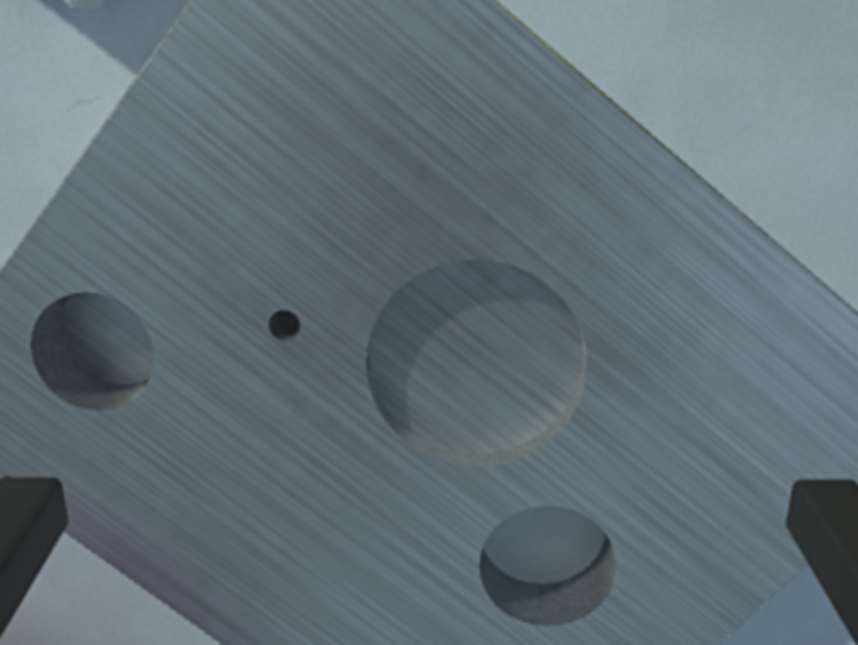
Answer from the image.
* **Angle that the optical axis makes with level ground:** 71 degrees
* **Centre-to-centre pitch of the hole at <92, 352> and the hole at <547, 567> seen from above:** 3 inches
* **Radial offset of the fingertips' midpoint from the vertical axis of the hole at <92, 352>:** 2 inches
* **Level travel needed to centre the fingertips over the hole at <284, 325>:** 1 inch
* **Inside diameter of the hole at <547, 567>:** 1 inch
